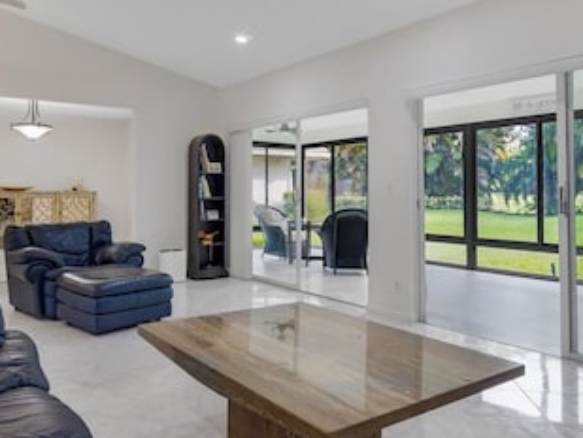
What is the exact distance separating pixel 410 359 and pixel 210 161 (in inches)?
208

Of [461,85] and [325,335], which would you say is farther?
[461,85]

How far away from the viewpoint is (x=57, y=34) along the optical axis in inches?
235

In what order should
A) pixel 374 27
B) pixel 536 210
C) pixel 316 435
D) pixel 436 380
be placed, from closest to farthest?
pixel 316 435, pixel 436 380, pixel 374 27, pixel 536 210

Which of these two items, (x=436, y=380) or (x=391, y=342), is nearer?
(x=436, y=380)

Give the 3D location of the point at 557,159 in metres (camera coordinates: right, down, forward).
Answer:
(1.94, -0.45, 4.00)

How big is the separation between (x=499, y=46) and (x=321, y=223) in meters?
3.86

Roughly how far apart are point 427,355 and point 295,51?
167 inches

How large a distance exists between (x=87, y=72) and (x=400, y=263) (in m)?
4.39

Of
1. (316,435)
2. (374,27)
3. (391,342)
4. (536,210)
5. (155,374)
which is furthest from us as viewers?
(536,210)

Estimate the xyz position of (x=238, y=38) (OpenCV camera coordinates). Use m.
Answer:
(-0.61, -2.02, 5.64)

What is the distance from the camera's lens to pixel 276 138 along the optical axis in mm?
7622

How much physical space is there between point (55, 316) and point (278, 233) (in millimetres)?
3749

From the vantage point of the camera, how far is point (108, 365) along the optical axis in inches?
143

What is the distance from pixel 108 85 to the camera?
642 centimetres

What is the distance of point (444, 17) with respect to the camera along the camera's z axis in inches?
177

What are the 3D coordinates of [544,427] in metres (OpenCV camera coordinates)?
(1.27, 1.05, 2.86)

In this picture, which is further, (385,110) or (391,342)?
(385,110)

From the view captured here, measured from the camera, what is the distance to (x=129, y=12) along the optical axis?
5.20m

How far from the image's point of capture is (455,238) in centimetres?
772

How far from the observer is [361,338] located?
269 cm

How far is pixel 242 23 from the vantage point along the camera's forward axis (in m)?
5.24

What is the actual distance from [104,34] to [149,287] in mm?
3248
